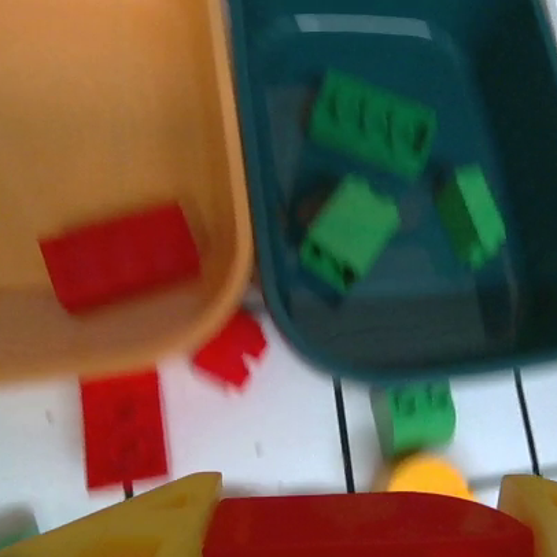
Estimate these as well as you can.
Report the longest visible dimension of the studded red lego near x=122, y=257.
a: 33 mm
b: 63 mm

b

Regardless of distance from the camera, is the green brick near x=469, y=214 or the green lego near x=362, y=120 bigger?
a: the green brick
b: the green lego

b

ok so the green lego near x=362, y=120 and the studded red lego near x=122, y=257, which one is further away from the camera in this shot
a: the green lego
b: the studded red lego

a

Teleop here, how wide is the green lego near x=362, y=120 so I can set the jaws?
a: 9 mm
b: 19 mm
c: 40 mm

c

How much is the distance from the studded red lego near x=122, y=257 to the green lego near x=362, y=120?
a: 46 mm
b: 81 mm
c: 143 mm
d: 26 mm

c

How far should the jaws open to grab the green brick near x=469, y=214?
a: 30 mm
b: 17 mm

a

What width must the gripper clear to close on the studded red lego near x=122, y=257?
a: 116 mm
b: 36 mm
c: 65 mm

b

